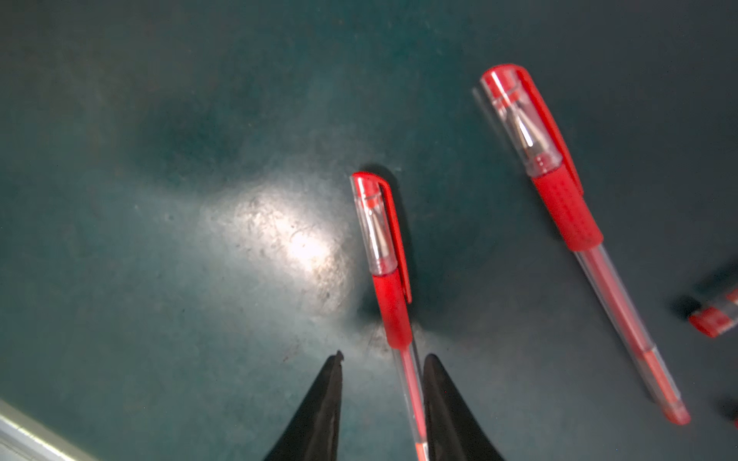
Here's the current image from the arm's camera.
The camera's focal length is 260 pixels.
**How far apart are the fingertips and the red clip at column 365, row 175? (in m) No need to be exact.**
The distance from the fingertips to the red clip at column 365, row 175 is 0.07 m.

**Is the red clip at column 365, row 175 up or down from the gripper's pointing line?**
In gripper coordinates, the vertical direction toward the red clip at column 365, row 175 is up.

